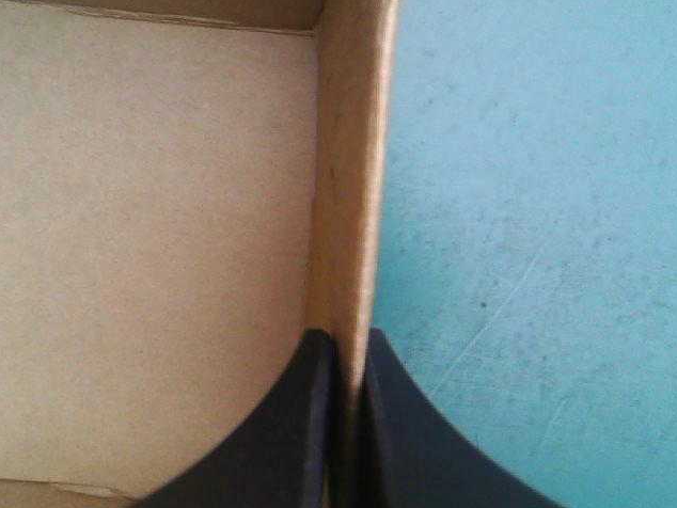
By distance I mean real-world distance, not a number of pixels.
From point (490, 259) to point (140, 394) it is 0.136 metres.
The real-world distance between point (183, 176) and point (434, 270) is approximately 0.096 metres.
The estimated depth of point (567, 301) from the camera is 0.196 metres.
The estimated depth of point (140, 394) from the camera is 0.194 metres.
The camera sees point (434, 270) at a depth of 0.194 metres.
Point (490, 259) lies at roughly 0.194 metres from the camera.
The Euclidean distance from point (658, 221) to point (567, 301) measures 0.043 metres.
The camera is separated from point (533, 411) by 0.203 metres.
